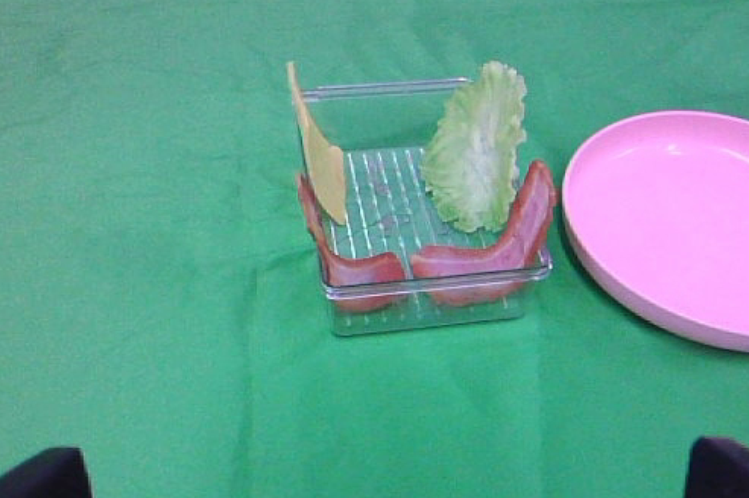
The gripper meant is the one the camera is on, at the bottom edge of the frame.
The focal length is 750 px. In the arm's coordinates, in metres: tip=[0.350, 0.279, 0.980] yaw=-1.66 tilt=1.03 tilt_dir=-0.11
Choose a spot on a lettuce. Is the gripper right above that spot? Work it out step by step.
Lettuce: pixel (468, 164)
Where the gripper would land: below the picture
Offset right in the picture ≈ 0.067 m
Offset up in the picture ≈ 0.326 m
Picture right, in the arm's axes = (cos(yaw), sin(yaw)) = (cos(-1.66), sin(-1.66)) = (-0.089, -0.996)
Picture up, in the arm's axes = (-sin(yaw), cos(yaw)) = (0.996, -0.089)
Move = offset right * picture right + offset up * picture up = 0.067 * (-0.089, -0.996) + 0.326 * (0.996, -0.089) = (0.319, -0.096) m
New position = tip + move = (0.350, 0.279) + (0.319, -0.096) = (0.669, 0.183) m
Length of the move = sqrt(0.319^2 + (-0.096)^2) = 0.333 m
Lined up (within 0.02 m)? 0.333 >= 0.02, so no
